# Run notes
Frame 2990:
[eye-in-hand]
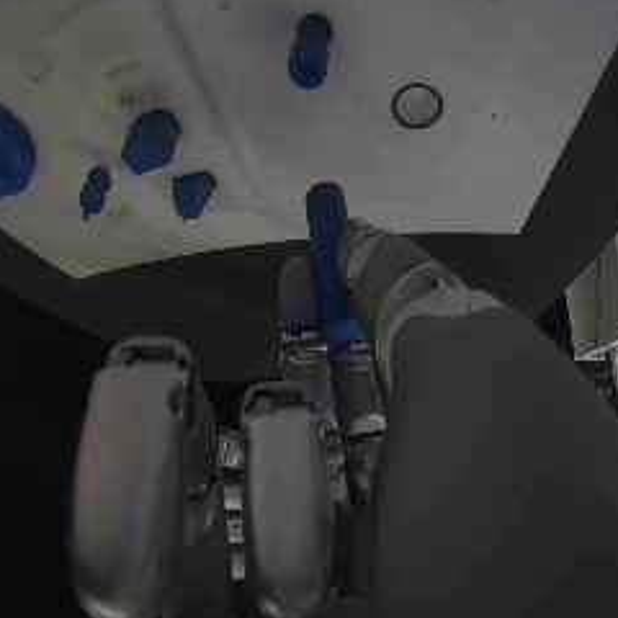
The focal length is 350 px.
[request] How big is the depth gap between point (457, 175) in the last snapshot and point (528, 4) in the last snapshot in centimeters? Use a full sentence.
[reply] The depth offset of point (457, 175) in the last snapshot relative to point (528, 4) in the last snapshot is 8.8 centimetres.
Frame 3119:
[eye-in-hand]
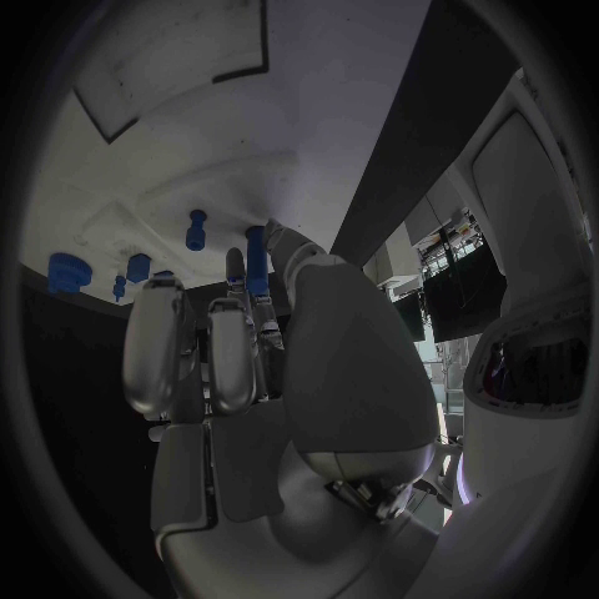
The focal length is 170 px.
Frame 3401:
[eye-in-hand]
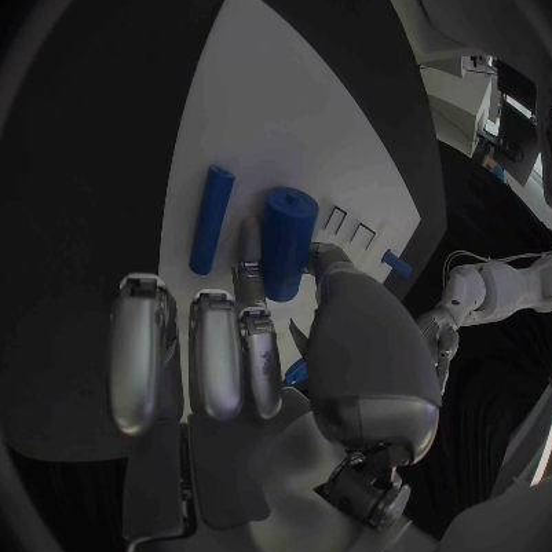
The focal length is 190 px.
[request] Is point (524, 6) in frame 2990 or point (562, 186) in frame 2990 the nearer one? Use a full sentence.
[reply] Between point (524, 6) in frame 2990 and point (562, 186) in frame 2990, the one that comes first in depth is point (524, 6) in frame 2990.
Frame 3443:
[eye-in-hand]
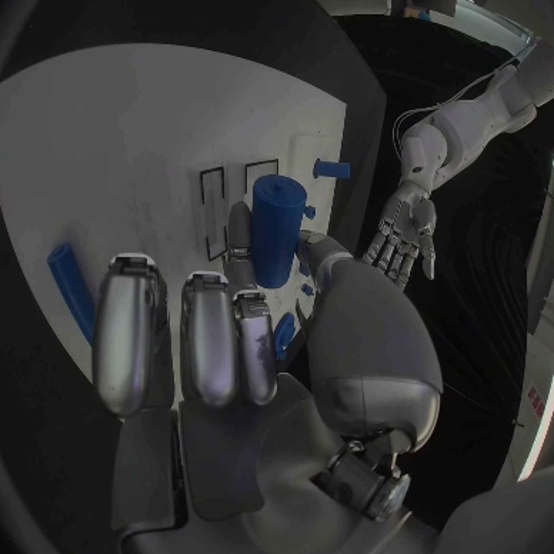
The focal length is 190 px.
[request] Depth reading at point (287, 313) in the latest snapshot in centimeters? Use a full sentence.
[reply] The depth of point (287, 313) in the latest snapshot is 33.9 centimetres.
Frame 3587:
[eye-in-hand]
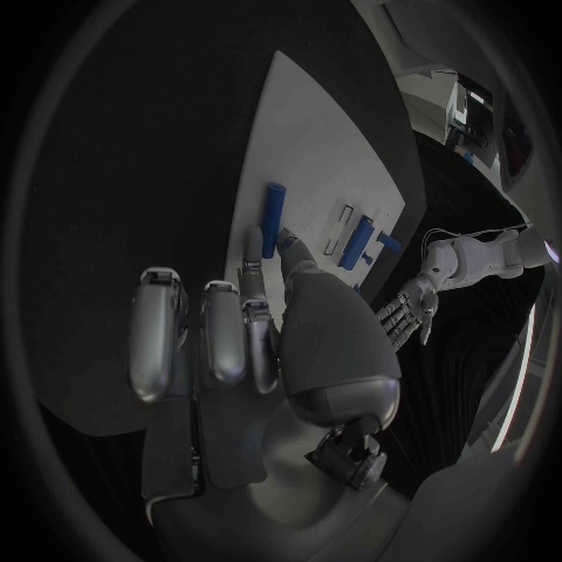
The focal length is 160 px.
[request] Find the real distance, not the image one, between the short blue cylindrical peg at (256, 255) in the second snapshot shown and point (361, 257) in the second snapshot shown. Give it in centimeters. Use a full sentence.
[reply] The estimated distance from point (361, 257) in the second snapshot shown to the short blue cylindrical peg at (256, 255) in the second snapshot shown is 19.9 centimetres.
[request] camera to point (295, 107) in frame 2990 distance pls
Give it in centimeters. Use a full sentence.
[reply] The camera is separated from point (295, 107) in frame 2990 by 15.2 centimetres.
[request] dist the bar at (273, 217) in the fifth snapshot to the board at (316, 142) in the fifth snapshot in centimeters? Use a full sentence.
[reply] The estimated distance from the board at (316, 142) in the fifth snapshot to the bar at (273, 217) in the fifth snapshot is 6.5 centimetres.
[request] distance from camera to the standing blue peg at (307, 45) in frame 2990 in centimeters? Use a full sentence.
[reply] The standing blue peg at (307, 45) in frame 2990 is at a depth of 11.0 centimetres.
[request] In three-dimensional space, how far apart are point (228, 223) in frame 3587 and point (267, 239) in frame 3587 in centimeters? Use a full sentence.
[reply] The Euclidean distance from point (228, 223) in frame 3587 to point (267, 239) in frame 3587 measures 3.2 centimetres.
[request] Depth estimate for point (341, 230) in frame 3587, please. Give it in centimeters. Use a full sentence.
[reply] Point (341, 230) in frame 3587 lies at roughly 17.9 centimetres from the camera.
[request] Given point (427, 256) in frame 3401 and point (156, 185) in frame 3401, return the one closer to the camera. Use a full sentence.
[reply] For point (427, 256) in frame 3401 versus point (156, 185) in frame 3401, closer to the camera is point (156, 185) in frame 3401.
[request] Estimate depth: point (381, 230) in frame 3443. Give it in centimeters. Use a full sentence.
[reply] The camera sees point (381, 230) in frame 3443 at a depth of 31.5 centimetres.
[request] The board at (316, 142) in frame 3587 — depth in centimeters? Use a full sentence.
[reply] The board at (316, 142) in frame 3587 has a depth from the camera of 10.9 centimetres.
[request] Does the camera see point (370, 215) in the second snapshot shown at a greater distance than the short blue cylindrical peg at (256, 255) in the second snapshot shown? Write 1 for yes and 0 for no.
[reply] 1
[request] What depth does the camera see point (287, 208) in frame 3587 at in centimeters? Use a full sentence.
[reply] Point (287, 208) in frame 3587 appears at a camera distance of 13.4 centimetres.
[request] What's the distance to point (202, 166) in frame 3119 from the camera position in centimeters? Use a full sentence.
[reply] The distance from the camera to point (202, 166) in frame 3119 comes out to 7.6 centimetres.
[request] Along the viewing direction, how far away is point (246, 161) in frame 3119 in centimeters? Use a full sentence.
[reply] Looking through the camera, point (246, 161) in frame 3119 is about 8.1 centimetres away.
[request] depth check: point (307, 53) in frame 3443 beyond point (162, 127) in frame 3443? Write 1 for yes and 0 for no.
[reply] 1
